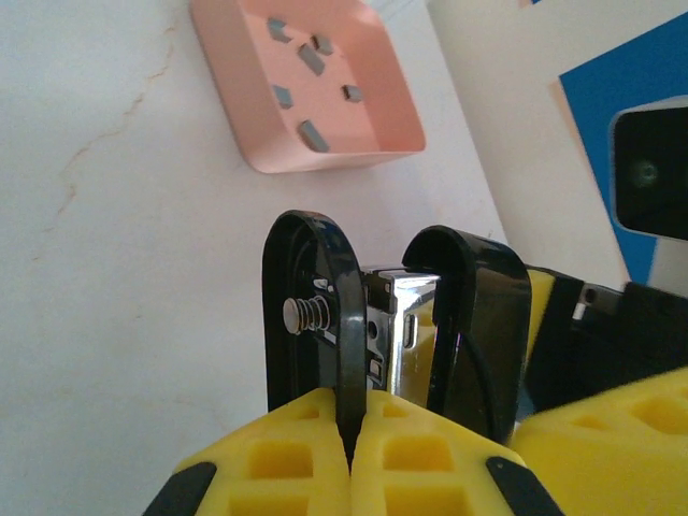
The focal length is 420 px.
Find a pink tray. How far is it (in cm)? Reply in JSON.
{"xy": [376, 129], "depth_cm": 37.8}
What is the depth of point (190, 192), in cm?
21.5
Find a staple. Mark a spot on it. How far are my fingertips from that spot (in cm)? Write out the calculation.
Where the fingertips would meet: pixel (351, 414), depth ≈ 9.4 cm
Staple: pixel (306, 54), depth ≈ 32.6 cm
Ahead = object depth - fingertip depth = 32.6 - 9.4 = 23.2 cm
Right of the fingertips ≈ -3.1 cm
Down from the fingertips ≈ -19.2 cm
Distance = √(ahead² + right² + down²) = √(23.2² + (-3.1)² + (-19.2)²) = 30.3 cm
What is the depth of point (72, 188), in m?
0.17
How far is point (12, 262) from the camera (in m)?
0.15
